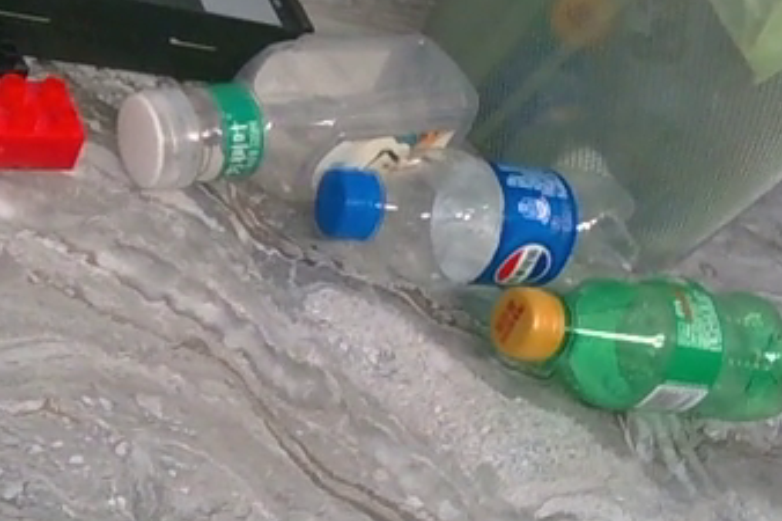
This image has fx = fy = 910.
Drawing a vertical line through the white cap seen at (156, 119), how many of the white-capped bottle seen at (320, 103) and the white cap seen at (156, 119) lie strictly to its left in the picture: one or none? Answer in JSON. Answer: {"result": "none"}
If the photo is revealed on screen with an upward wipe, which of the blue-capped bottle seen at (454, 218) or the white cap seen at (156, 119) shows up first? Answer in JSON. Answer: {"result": "the blue-capped bottle"}
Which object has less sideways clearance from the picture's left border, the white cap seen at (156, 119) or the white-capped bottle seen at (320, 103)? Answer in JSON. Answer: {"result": "the white cap"}
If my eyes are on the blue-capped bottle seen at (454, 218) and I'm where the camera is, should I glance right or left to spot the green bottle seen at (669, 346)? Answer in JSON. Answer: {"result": "right"}
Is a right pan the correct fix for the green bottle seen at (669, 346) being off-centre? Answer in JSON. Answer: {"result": "yes"}
